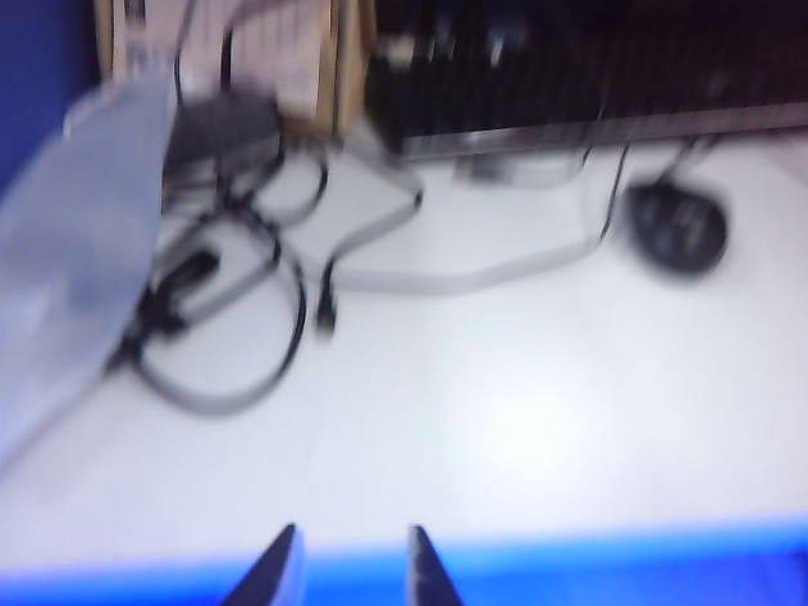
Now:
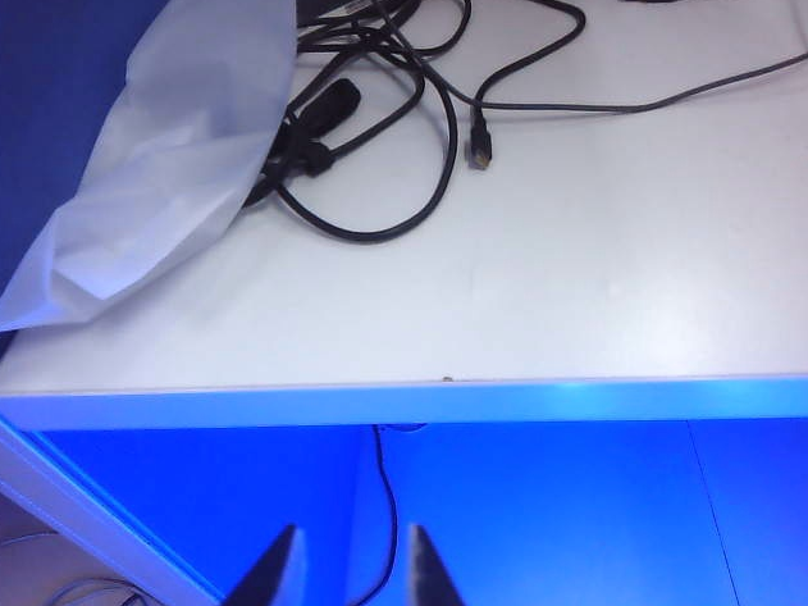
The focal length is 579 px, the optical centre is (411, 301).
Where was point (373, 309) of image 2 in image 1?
[220, 481]
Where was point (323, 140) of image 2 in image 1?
[181, 305]
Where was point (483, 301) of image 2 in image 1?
[321, 470]
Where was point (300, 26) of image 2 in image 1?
[167, 187]
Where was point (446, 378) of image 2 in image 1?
hidden
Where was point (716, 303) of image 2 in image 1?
[510, 467]
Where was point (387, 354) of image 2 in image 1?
[230, 529]
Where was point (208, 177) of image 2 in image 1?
[62, 351]
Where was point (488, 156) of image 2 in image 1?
[333, 326]
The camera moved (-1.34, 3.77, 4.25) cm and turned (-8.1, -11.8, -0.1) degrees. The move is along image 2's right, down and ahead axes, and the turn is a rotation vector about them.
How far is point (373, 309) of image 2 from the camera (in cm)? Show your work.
Match in image 1: (220, 481)
Lens distortion: small
Without the rotation = (220, 481) rotated by (8.1, 11.8, 0.1) degrees = (349, 388)
Shift in y = 388 - 309 = 79 px
Pixels from centre = 388 - 301 = 87 px
Depth = (focal length * move down - pixels from centre * move ahead) / shift = (579 * 3.77 - 87 * 4.25) / 79 = (2182.83 - 369.75) / 79 = 1813.08 / 79 = 23.0 cm
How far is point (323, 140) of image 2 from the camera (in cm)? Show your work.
Match in image 1: (181, 305)
Lens distortion: small
Without the rotation = (181, 305) rotated by (8.1, 11.8, 0.1) degrees = (309, 224)
Shift in y = 224 - 140 = 84 px
Pixels from centre = 224 - 301 = -77 px
Depth = (focal length * move down - pixels from centre * move ahead) / shift = (579 * 3.77 - (-77) * 4.25) / 84 = (2182.83 - (-327.25)) / 84 = 2510.08 / 84 = 29.9 cm
